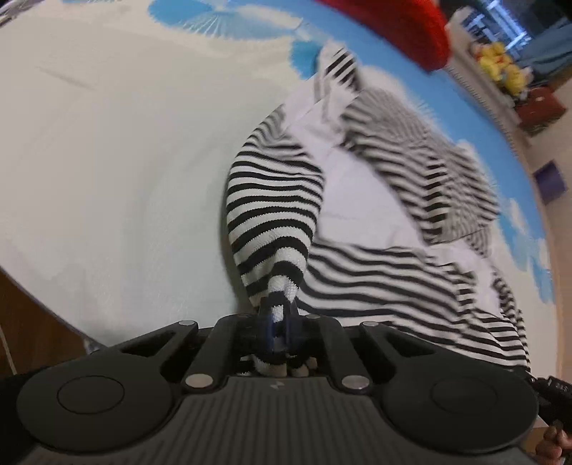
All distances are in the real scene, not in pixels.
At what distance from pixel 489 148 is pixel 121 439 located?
106.0cm

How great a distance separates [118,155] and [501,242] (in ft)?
2.287

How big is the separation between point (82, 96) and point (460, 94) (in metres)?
1.223

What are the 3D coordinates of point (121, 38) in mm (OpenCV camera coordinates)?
(-232, -295, 248)

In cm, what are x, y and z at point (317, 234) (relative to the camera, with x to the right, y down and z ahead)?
(3.4, -0.5, 23.6)

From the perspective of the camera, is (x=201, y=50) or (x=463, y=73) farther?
(x=463, y=73)

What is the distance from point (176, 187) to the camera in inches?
8.31

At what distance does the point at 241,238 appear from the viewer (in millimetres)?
184

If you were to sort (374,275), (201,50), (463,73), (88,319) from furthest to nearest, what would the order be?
(463,73) > (201,50) > (374,275) > (88,319)

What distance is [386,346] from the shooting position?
7.5cm

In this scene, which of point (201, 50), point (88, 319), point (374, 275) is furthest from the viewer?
point (201, 50)

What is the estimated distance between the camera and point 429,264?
267 mm

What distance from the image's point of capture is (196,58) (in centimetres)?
27.9

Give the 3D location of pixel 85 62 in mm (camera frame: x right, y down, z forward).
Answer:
(-254, -233, 216)

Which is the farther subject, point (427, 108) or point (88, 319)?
point (427, 108)

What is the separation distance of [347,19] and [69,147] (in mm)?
836

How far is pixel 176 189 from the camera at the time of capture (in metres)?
0.210

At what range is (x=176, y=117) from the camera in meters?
0.235

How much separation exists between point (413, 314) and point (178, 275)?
22.2cm

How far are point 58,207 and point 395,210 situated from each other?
13.77 inches

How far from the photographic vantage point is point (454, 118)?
601 millimetres

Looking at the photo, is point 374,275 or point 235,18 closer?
point 374,275

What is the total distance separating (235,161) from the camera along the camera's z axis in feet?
0.740
